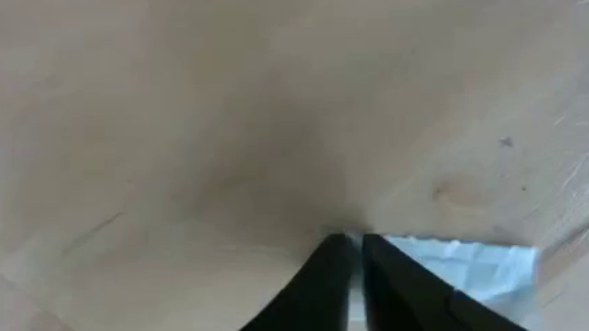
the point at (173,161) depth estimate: 9.0 cm
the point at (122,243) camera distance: 9.4 cm
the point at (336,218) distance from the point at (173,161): 3.6 cm
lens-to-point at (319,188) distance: 9.6 cm
